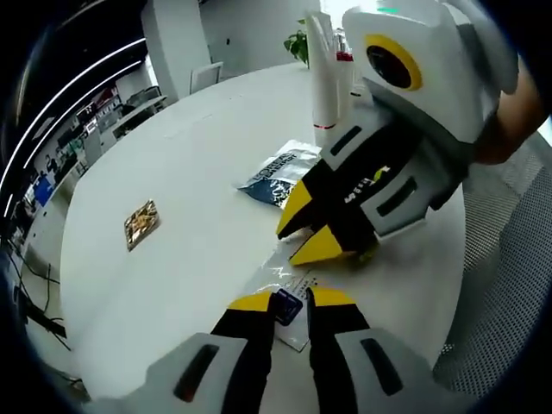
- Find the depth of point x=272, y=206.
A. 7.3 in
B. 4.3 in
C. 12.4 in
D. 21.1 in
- A
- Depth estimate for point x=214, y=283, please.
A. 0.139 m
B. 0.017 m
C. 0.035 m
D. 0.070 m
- A
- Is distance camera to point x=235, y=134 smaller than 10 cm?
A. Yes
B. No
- B
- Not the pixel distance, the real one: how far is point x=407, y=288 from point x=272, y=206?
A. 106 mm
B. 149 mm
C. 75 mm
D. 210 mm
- B
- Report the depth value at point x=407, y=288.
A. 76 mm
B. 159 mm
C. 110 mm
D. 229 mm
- C
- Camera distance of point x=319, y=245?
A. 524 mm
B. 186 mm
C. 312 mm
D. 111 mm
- D
